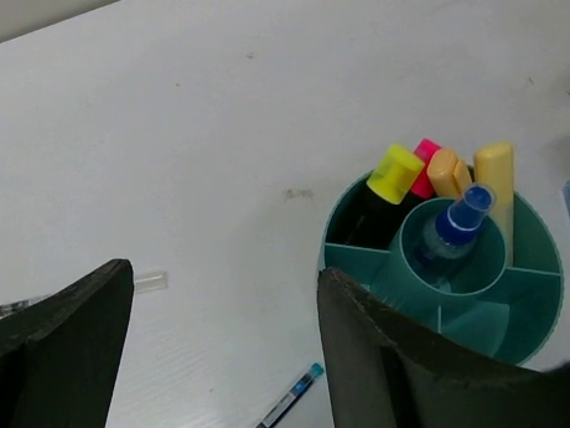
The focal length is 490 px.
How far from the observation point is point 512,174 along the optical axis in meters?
0.322

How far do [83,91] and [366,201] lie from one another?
0.321 m

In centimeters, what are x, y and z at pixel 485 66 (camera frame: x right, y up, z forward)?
(20.0, 14.8, 50.6)

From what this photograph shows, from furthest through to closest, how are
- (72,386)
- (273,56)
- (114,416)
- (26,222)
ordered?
(273,56), (26,222), (114,416), (72,386)

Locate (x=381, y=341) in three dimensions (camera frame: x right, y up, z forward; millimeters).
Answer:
(17, -22, 87)

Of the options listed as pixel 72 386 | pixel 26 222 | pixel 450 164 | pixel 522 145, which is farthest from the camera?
pixel 522 145

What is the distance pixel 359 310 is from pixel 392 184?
23.5 cm

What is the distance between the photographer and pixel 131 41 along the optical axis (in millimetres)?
514

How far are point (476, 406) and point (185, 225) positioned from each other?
0.388 m

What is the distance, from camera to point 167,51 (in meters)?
0.509

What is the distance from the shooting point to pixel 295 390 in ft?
1.183

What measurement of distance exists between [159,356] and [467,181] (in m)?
0.257

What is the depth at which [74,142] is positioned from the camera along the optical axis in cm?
45.8

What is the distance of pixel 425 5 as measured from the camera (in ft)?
1.778

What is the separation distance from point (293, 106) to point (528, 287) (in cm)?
26.2

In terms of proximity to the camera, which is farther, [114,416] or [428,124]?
[428,124]

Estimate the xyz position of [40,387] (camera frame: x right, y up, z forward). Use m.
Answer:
(-0.042, -0.030, 0.080)

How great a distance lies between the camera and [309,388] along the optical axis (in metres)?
0.367

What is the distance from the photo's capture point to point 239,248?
1.361ft

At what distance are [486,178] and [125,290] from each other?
0.831ft

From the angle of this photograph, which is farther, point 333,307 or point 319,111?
point 319,111

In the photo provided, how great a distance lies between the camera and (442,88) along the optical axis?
493 millimetres

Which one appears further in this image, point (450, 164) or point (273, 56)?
point (273, 56)
